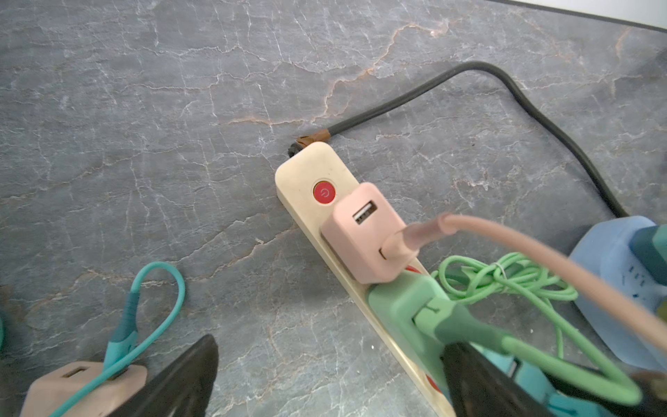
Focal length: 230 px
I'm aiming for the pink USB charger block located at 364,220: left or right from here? right
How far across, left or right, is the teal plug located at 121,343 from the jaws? left by 10.8 cm
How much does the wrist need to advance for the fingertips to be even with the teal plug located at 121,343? roughly 1.6 cm
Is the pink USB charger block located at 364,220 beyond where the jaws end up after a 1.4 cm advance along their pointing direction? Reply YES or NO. YES
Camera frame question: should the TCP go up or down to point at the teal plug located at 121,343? down
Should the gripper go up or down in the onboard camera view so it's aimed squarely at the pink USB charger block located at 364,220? up
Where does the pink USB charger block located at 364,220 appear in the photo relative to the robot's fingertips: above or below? above
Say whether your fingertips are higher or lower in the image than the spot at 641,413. higher
